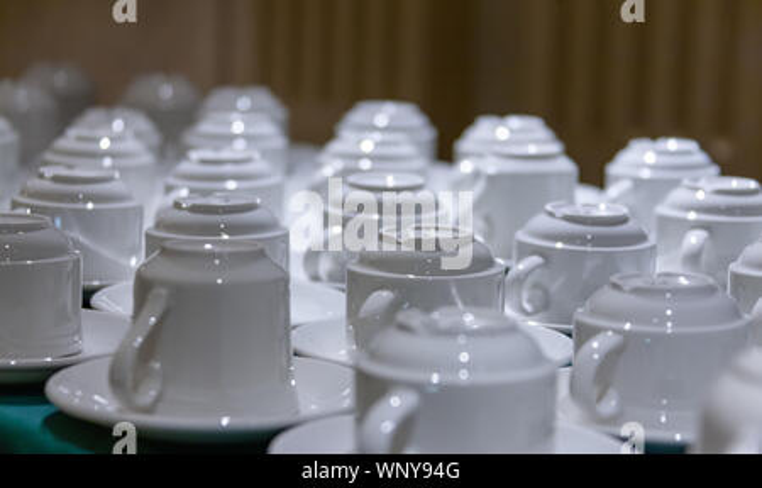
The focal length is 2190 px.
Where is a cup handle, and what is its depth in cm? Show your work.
Location: (131, 354)
Endpoints: (129, 407), (154, 288)
Apparent size = √((154 − 129)² + (407 − 288)²) = 122 px
Physical size ≈ 5.3 cm
Depth = focal length × physical size / apparent size = 2190 × 5.3 / 122 = 95.1 cm
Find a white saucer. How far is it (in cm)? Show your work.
Location: (342, 439)
Endpoints: (275, 439), (620, 443)
Apparent size = √((620 − 275)² + (443 − 439)²) = 345 px
Physical size ≈ 14.2 cm
Depth = focal length × physical size / apparent size = 2190 × 14.2 / 345 = 90.1 cm
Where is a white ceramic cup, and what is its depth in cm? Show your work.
Location: (454, 387)
Endpoints: (356, 385), (554, 388)
Apparent size = √((554 − 356)² + (388 − 385)²) = 198 px
Physical size ≈ 7.7 cm
Depth = focal length × physical size / apparent size = 2190 × 7.7 / 198 = 85.2 cm
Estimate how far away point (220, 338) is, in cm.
96.9
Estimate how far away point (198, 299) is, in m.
0.962
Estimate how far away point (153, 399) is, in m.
0.961
